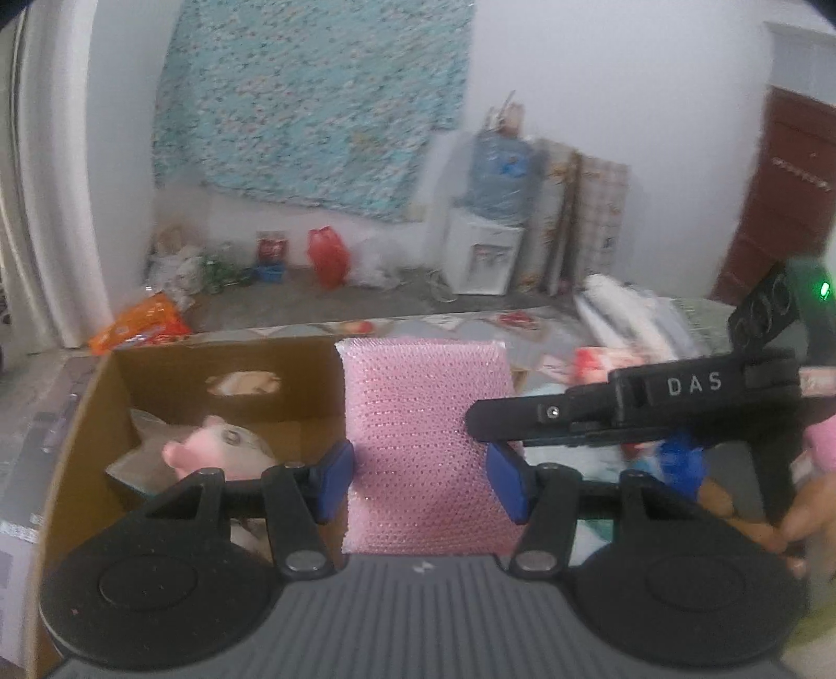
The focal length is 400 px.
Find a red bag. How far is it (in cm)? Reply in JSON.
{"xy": [327, 256], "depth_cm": 168.6}
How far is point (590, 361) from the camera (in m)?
0.549
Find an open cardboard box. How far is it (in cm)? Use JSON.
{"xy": [94, 408], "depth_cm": 27.5}
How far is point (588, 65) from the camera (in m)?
1.369
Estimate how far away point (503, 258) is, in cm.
173.0
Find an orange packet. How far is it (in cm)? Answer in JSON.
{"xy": [140, 328], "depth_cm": 122.4}
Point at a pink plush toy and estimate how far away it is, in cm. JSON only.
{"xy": [198, 448], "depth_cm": 28.6}
